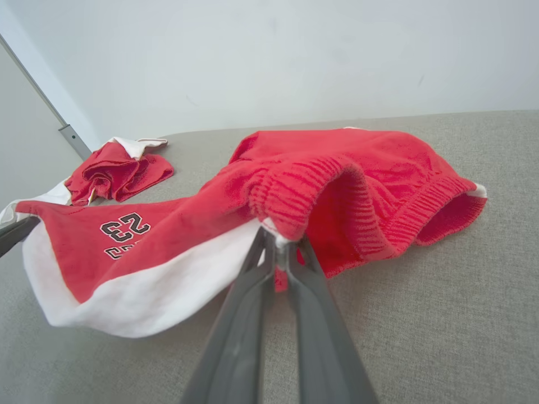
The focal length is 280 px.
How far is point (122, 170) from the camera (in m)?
0.383
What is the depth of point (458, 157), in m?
0.251
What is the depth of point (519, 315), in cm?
14.3
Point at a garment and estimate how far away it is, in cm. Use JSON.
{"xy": [129, 264], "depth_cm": 13.7}
